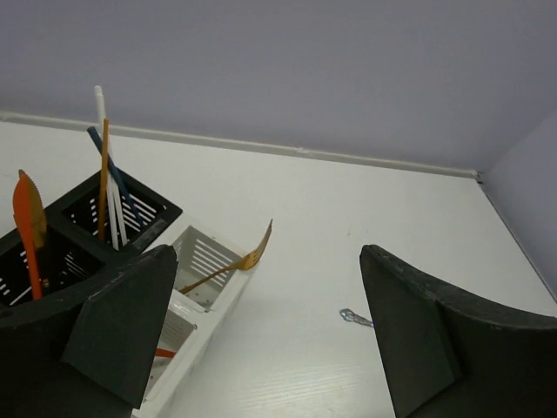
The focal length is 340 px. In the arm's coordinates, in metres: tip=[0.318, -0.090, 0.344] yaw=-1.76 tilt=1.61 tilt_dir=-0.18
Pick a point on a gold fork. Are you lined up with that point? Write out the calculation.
Gold fork: at (237, 260)
Going straight down, the gripper lands at: (187, 409)
Offset right in the picture ~ 0.021 m
Offset up in the picture ~ 0.130 m
Picture right, in the arm's axes = (cos(yaw), sin(yaw)) = (cos(-1.76), sin(-1.76)) = (-0.188, -0.982)
Picture up, in the arm's axes = (-sin(yaw), cos(yaw)) = (0.982, -0.188)
Move = offset right * picture right + offset up * picture up = 0.021 * (-0.188, -0.982) + 0.130 * (0.982, -0.188) = (0.124, -0.045) m
New position = tip + move = (0.318, -0.090) + (0.124, -0.045) = (0.442, -0.135) m
Distance to move = sqrt(0.124**2 + (-0.045)**2) = 0.132 m
Lined up (within 0.02 m)? 0.132 >= 0.02, so no
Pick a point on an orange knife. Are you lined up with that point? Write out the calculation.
Orange knife: at (26, 222)
Going straight down, the gripper lands at: (187, 409)
Offset right in the picture ~ -0.183 m
Offset up in the picture ~ 0.114 m
Picture right, in the arm's axes = (cos(yaw), sin(yaw)) = (cos(-1.76), sin(-1.76)) = (-0.188, -0.982)
Picture up, in the arm's axes = (-sin(yaw), cos(yaw)) = (0.982, -0.188)
Move = offset right * picture right + offset up * picture up = -0.183 * (-0.188, -0.982) + 0.114 * (0.982, -0.188) = (0.146, 0.158) m
New position = tip + move = (0.318, -0.090) + (0.146, 0.158) = (0.464, 0.068) m
Distance to move = sqrt(0.146**2 + 0.158**2) = 0.215 m
Lined up (within 0.02 m)? 0.215 >= 0.02, so no
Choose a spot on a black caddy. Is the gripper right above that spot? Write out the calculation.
Black caddy: at (83, 231)
Going straight down, the gripper lands at: (187, 409)
Offset right in the picture ~ -0.140 m
Offset up in the picture ~ 0.126 m
Picture right, in the arm's axes = (cos(yaw), sin(yaw)) = (cos(-1.76), sin(-1.76)) = (-0.188, -0.982)
Picture up, in the arm's axes = (-sin(yaw), cos(yaw)) = (0.982, -0.188)
Move = offset right * picture right + offset up * picture up = -0.140 * (-0.188, -0.982) + 0.126 * (0.982, -0.188) = (0.150, 0.114) m
New position = tip + move = (0.318, -0.090) + (0.150, 0.114) = (0.468, 0.024) m
Distance to move = sqrt(0.150**2 + 0.114**2) = 0.188 m
Lined up (within 0.02 m)? 0.188 >= 0.02, so no
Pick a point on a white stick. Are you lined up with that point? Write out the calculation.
White stick: at (102, 131)
Going straight down, the gripper lands at: (187, 409)
Offset right in the picture ~ -0.148 m
Offset up in the picture ~ 0.217 m
Picture right, in the arm's axes = (cos(yaw), sin(yaw)) = (cos(-1.76), sin(-1.76)) = (-0.188, -0.982)
Picture up, in the arm's axes = (-sin(yaw), cos(yaw)) = (0.982, -0.188)
Move = offset right * picture right + offset up * picture up = -0.148 * (-0.188, -0.982) + 0.217 * (0.982, -0.188) = (0.241, 0.105) m
New position = tip + move = (0.318, -0.090) + (0.241, 0.105) = (0.559, 0.015) m
Distance to move = sqrt(0.241**2 + 0.105**2) = 0.263 m
Lined up (within 0.02 m)? 0.263 >= 0.02, so no
